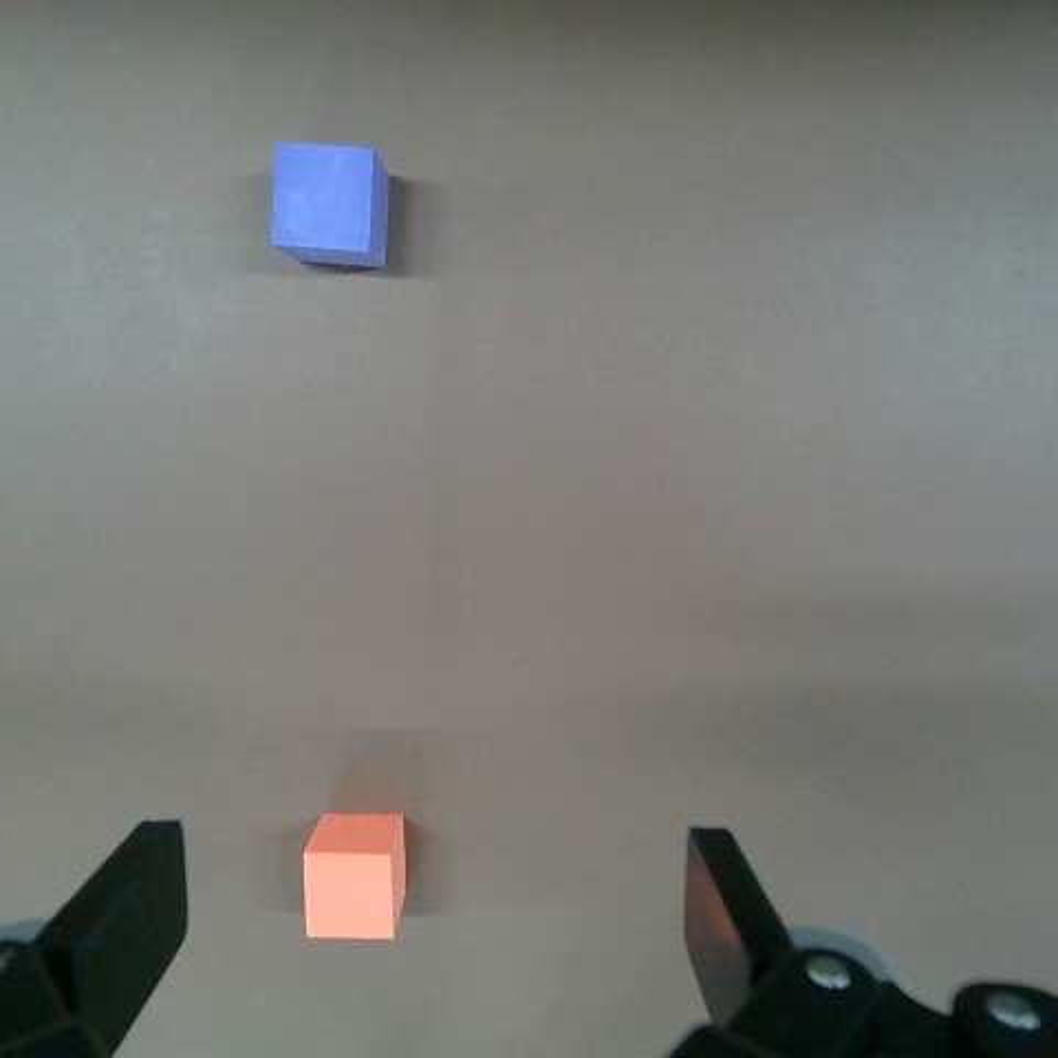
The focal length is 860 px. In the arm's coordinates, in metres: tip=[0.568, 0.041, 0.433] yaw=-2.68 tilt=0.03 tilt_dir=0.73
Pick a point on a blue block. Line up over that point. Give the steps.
Blue block: at (329, 186)
Spot straight below the gripper: (498, 539)
Offset right in the image ≈ -0.097 m
Offset up in the image ≈ 0.223 m
Image right, in the arm's axes = (cos(yaw), sin(yaw)) = (cos(-2.68), sin(-2.68)) = (-0.895, -0.445)
Image up, in the arm's axes = (-sin(yaw), cos(yaw)) = (0.445, -0.895)
Move = offset right × image right + offset up × image up = -0.097 × (-0.895, -0.445) + 0.223 × (0.445, -0.895) = (0.186, -0.156) m
New position = tip + move = (0.568, 0.041) + (0.186, -0.156) = (0.754, -0.115) m
Length of the move = √(0.186² + (-0.156)²) = 0.243 m
Lined up already (within 0.02 m)? 0.243 ≥ 0.02, so no
